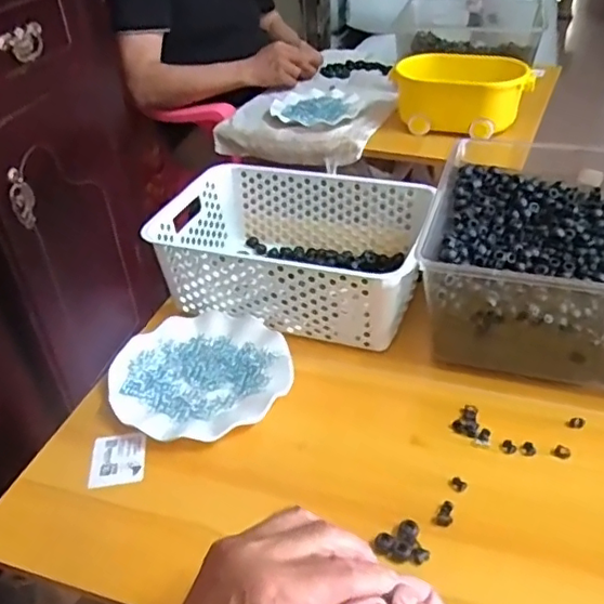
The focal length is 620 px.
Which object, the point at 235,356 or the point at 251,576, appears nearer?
the point at 251,576

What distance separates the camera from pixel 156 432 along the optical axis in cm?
58.6

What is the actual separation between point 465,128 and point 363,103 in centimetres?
25.3

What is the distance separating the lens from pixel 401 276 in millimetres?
612

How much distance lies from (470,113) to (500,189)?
389 millimetres

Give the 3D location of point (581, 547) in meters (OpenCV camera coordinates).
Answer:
(0.217, 0.191, 0.479)

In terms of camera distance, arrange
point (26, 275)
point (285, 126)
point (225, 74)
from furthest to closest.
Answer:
point (225, 74) > point (285, 126) > point (26, 275)

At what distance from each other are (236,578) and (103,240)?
887mm

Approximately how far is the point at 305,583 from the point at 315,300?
1.175 feet

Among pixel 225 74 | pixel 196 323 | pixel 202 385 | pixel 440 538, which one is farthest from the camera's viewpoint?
pixel 225 74

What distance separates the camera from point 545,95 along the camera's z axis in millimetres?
1192

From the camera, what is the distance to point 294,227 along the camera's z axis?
83.7 cm

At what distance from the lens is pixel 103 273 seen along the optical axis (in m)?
1.11

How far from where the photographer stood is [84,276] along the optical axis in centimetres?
107.1

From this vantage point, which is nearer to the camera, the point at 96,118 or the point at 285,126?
the point at 96,118

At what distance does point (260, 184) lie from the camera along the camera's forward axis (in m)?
0.83

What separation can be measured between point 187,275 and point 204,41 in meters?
0.88

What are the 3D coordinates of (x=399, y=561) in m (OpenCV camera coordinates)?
(0.076, 0.202, 0.479)

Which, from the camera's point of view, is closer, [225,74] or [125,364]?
[125,364]

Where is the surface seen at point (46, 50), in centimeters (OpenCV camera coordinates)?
(-37.0, -36.3, 89.0)

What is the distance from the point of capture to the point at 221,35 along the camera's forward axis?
1.40 metres

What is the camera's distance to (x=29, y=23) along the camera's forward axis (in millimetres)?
858

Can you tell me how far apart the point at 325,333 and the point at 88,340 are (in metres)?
0.59
